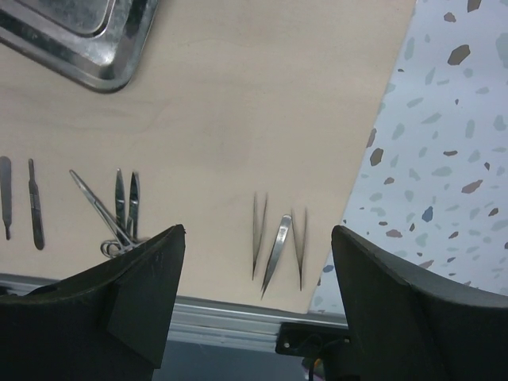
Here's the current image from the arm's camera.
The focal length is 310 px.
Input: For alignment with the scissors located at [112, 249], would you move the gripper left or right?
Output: left
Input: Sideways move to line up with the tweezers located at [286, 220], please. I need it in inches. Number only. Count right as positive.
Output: 1.3
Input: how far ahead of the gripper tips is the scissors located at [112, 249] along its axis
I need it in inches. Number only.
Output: 4.7
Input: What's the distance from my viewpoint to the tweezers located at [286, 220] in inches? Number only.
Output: 14.4
